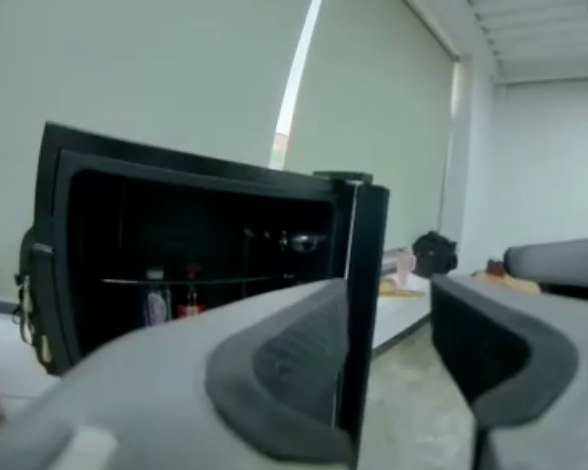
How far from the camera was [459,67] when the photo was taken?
1.84 metres

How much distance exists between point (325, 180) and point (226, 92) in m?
0.78

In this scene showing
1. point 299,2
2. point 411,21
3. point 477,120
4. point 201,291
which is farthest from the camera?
point 477,120

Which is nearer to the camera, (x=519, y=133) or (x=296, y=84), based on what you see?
(x=296, y=84)

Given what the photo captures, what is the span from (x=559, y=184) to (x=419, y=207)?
221.1cm

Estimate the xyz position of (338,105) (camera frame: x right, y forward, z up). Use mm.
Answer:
(214, 1195, 701)

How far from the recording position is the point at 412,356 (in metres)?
1.63

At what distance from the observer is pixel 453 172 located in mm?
2087

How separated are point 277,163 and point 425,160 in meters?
1.44

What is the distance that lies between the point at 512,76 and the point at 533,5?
4.498 ft

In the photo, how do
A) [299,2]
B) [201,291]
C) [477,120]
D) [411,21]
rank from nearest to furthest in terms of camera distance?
1. [201,291]
2. [299,2]
3. [411,21]
4. [477,120]

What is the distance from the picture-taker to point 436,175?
200.2 cm

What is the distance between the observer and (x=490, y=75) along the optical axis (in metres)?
2.04

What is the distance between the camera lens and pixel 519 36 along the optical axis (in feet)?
4.32

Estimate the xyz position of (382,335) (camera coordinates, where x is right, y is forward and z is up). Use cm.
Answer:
(54.4, 160.1, -70.0)

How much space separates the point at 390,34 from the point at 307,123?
1.05 metres

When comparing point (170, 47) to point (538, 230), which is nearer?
point (170, 47)

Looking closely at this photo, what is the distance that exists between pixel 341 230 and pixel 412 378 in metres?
1.55

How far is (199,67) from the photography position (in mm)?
814

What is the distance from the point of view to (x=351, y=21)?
106.7cm

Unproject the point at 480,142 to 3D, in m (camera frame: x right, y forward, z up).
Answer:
(2.087, 2.069, 0.959)

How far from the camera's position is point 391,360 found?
1606 millimetres

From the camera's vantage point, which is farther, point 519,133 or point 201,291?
point 519,133
